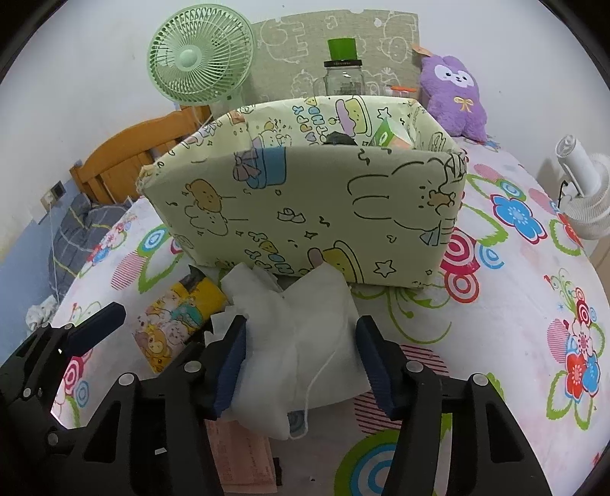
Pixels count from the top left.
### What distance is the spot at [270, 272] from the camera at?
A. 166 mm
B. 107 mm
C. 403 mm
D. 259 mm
A

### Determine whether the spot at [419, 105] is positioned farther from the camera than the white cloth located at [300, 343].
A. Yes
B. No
A

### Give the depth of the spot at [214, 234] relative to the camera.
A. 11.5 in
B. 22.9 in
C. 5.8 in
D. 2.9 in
C

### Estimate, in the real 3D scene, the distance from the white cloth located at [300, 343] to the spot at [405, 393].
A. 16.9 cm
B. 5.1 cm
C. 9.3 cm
B

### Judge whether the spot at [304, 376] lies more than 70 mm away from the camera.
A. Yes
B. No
A

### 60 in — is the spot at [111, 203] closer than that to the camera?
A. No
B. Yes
B

